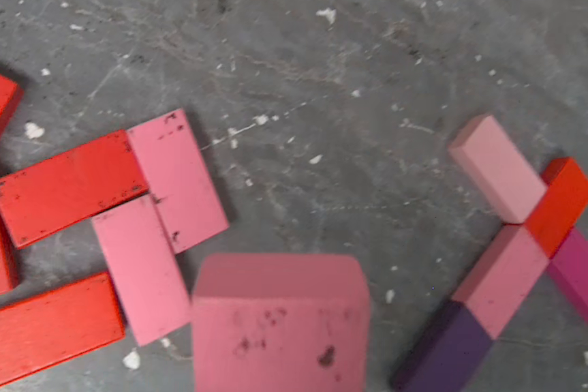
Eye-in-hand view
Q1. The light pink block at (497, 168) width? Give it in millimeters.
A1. Maybe 34 mm.

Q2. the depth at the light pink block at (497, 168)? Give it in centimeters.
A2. Approximately 27.7 cm.

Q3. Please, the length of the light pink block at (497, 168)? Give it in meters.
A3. Roughly 0.064 m.

